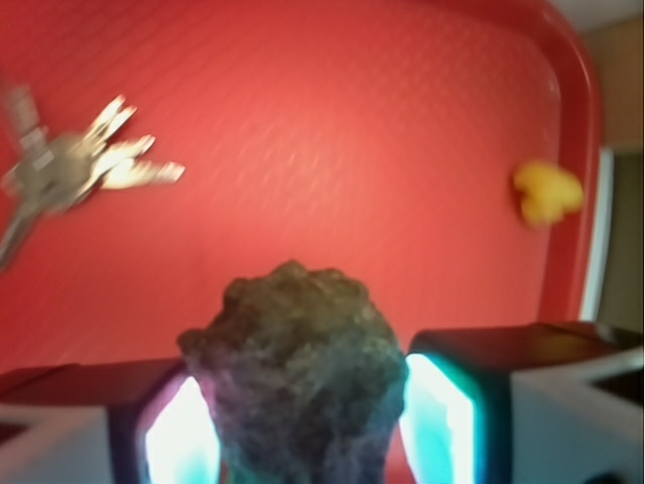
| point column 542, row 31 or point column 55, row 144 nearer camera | point column 55, row 144 |
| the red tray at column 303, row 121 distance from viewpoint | 6.1 in |
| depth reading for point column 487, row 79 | 6.6 in |
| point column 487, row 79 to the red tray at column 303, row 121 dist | 4.0 in |
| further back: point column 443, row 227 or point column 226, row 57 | point column 443, row 227 |
